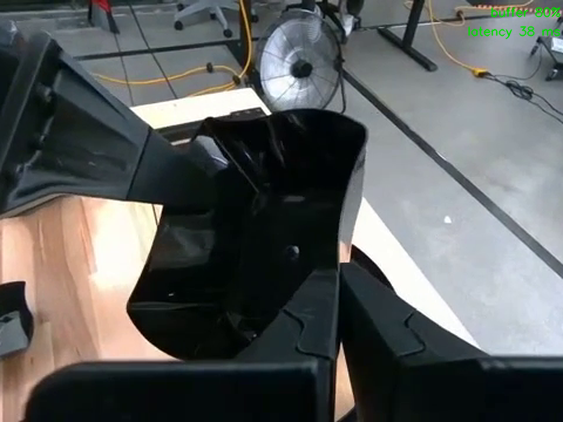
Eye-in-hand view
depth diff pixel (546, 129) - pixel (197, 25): -0.65 metres
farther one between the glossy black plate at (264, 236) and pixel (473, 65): pixel (473, 65)
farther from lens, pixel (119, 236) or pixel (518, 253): pixel (518, 253)
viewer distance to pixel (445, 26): 3.46 metres
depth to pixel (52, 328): 0.43 metres
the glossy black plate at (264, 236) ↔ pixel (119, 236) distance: 0.43 metres
